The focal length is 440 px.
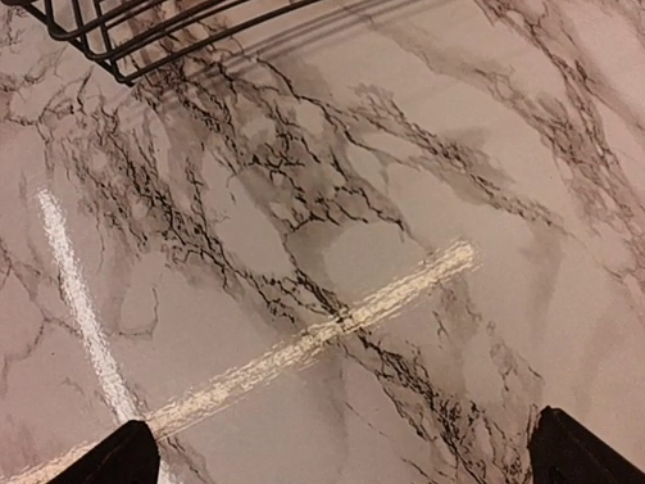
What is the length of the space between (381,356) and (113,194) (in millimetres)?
156

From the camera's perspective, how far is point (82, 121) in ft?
0.741

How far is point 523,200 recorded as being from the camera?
0.202 metres

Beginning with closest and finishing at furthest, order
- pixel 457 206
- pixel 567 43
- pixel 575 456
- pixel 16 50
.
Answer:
pixel 575 456, pixel 457 206, pixel 567 43, pixel 16 50

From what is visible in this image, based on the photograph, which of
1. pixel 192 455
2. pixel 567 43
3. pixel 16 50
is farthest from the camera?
pixel 16 50

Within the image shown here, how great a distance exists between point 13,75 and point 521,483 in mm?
387

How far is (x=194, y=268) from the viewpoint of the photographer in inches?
7.92

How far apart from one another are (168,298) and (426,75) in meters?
0.174

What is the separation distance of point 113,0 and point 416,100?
0.712ft

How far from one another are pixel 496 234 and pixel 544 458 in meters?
0.128

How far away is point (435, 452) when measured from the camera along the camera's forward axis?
0.176 metres

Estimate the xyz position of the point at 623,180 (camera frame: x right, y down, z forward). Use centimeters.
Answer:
(16.6, -3.3, 20.2)

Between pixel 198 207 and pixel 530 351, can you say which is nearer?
pixel 530 351

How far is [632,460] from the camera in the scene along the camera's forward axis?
0.545ft

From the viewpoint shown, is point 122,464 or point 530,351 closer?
point 122,464

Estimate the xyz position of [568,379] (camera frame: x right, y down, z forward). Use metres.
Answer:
(0.115, 0.066, 0.180)

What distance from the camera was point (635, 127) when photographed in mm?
210

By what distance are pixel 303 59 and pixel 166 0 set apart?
0.356ft

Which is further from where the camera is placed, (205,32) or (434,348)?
(205,32)

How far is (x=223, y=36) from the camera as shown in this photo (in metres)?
0.217

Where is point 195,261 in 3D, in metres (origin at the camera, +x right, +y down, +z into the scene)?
(-0.060, 0.009, 0.202)

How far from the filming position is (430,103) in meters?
0.218

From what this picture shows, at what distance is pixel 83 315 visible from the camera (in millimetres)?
198
